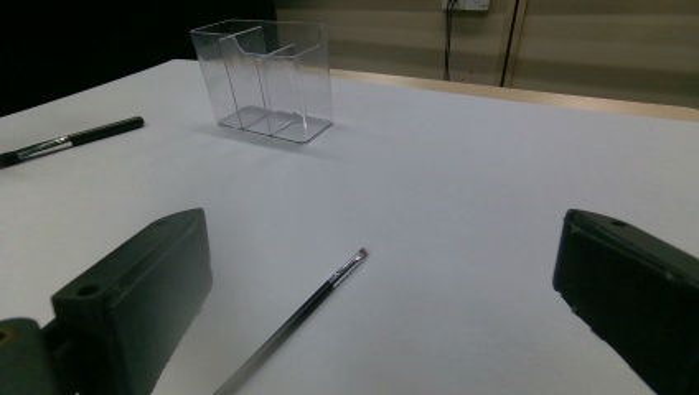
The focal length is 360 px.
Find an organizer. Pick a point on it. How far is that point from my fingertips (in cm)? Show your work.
Where the fingertips would meet: at (377, 217), depth ≈ 11.2 cm
Organizer: at (262, 56), depth ≈ 31.8 cm
Forward = object depth - fingertip depth = 31.8 - 11.2 = 20.6 cm
Right of the fingertips ≈ -8.5 cm
Down from the fingertips ≈ -13.1 cm
Distance = √(forward² + right² + down²) = √(20.6² + (-8.5)² + (-13.1)²) = 25.8 cm
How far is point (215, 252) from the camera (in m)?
0.239
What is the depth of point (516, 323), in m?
0.182
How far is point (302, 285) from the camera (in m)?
0.211
